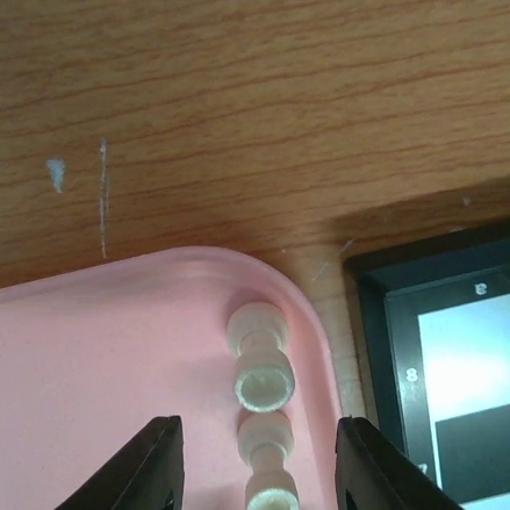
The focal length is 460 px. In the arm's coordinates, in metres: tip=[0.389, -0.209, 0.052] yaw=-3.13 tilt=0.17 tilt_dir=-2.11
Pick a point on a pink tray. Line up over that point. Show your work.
Pink tray: at (26, 382)
Where the gripper would land: (258, 426)
Offset right in the image: about -0.063 m
Offset up in the image: about -0.004 m
Image right, in the arm's axes = (cos(yaw), sin(yaw)) = (cos(-3.13), sin(-3.13)) = (-1.000, -0.012)
Image up, in the arm's axes = (-sin(yaw), cos(yaw)) = (0.012, -1.000)
Move = offset right * image right + offset up * image up = -0.063 * (-1.000, -0.012) + (-0.004) * (0.012, -1.000) = (0.063, 0.005) m
New position = tip + move = (0.389, -0.209) + (0.063, 0.005) = (0.452, -0.204) m
Length of the move = sqrt(0.063^2 + 0.005^2) = 0.063 m
Lined up already (within 0.02 m)? 0.063 >= 0.02, so no
